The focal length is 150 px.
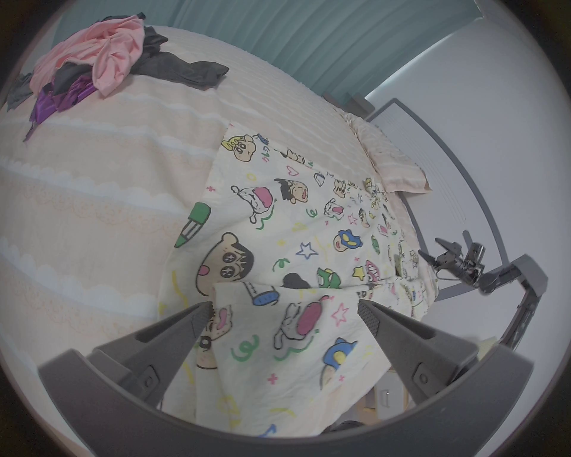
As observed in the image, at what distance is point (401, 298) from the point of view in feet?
0.81

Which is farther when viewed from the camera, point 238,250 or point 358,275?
point 358,275

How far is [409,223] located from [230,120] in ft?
3.08

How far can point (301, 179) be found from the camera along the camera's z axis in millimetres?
220

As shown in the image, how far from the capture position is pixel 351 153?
50.8 cm

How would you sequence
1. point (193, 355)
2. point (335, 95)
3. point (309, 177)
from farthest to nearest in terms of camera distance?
point (335, 95), point (309, 177), point (193, 355)

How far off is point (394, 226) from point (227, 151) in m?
0.47

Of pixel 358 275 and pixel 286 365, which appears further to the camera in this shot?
pixel 358 275

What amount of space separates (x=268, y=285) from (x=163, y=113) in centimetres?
23.2

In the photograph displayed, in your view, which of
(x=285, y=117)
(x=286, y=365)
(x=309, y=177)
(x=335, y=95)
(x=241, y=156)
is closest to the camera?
(x=286, y=365)

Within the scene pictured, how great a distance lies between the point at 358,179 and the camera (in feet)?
1.33

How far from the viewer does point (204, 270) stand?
10.0 centimetres

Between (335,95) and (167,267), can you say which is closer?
(167,267)

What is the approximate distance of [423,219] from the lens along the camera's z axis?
72.1cm

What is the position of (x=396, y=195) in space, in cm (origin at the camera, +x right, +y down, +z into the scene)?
(65.9, -19.6, 77.1)

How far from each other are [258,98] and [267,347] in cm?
43.3

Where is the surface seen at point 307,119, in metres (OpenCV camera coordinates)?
(0.067, -0.329, 0.401)

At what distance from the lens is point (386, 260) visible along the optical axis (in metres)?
0.28

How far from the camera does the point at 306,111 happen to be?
1.449 ft

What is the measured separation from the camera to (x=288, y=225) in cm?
17.2

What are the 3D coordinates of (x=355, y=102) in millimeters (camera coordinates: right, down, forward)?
(676, -1205, 1136)

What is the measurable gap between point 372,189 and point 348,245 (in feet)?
0.90

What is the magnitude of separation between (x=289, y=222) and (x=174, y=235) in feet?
0.38
